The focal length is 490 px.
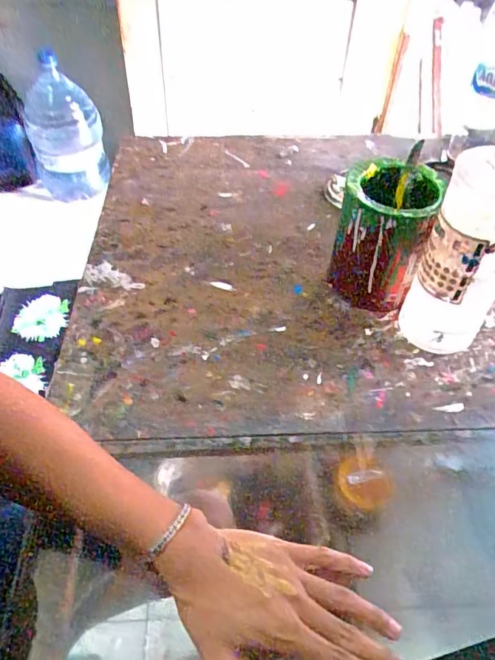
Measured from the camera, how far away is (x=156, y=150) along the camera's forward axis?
841 mm

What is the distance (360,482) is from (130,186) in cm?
54.7

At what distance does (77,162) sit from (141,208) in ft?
3.96

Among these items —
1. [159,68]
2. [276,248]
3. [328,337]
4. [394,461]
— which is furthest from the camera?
[159,68]

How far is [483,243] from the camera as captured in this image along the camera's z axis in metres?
0.42

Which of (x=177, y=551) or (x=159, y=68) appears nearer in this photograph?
(x=177, y=551)

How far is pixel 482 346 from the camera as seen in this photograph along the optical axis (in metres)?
0.55

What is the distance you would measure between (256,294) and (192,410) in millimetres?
185

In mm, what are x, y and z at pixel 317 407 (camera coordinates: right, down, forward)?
(71, 79, 496)

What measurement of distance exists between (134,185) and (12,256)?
136.5cm

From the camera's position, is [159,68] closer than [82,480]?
No

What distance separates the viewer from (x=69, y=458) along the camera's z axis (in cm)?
36.1

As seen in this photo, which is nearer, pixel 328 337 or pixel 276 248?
pixel 328 337

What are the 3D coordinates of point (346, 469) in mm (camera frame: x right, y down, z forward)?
(92, 131, 459)

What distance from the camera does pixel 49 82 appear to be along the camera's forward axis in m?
1.55

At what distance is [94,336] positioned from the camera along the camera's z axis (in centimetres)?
54.8

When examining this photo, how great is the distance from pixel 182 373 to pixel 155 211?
11.64 inches

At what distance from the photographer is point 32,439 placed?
356 millimetres

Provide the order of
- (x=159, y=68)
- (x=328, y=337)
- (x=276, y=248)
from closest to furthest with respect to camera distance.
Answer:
(x=328, y=337) → (x=276, y=248) → (x=159, y=68)

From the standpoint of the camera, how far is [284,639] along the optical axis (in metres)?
0.33

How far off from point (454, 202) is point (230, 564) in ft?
1.14

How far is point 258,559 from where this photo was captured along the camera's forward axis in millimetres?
366

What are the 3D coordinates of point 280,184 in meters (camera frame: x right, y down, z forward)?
(0.052, -0.228, 0.770)
